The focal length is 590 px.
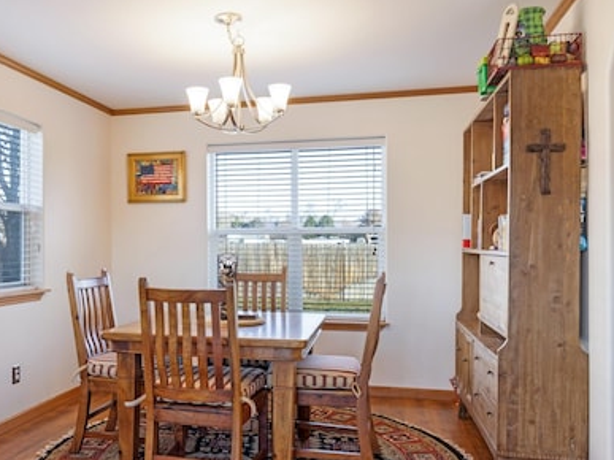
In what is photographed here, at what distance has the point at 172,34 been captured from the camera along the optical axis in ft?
10.7

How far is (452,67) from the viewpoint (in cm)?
408

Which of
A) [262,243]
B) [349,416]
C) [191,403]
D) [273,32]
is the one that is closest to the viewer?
[191,403]

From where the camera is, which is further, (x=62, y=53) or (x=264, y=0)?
(x=62, y=53)

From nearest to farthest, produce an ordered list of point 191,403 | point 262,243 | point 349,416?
point 191,403 → point 349,416 → point 262,243

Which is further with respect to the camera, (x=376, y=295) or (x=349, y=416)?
(x=349, y=416)

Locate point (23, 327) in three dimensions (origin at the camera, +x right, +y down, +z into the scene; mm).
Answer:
(-1870, 641, 3636)

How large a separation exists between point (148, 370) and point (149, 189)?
106 inches

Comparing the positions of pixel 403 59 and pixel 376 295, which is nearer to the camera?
pixel 376 295

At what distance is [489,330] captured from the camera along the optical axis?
362 centimetres

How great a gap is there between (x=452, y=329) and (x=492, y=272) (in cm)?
144

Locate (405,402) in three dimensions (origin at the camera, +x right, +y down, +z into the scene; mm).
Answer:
(728, 1294, 4435)

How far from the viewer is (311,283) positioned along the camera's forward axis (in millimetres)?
4809

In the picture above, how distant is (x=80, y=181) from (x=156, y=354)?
2441 mm

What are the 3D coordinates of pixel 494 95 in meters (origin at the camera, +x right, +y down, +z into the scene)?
(0.93, -0.67, 3.14)

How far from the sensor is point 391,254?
4619mm

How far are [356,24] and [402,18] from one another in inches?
9.3

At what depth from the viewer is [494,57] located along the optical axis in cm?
306

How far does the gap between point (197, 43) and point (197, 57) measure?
26 cm

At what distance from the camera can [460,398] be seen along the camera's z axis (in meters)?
3.87

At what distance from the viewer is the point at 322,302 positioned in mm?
4782

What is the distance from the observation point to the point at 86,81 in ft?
13.4

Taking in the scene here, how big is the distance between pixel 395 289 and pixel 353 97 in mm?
1518
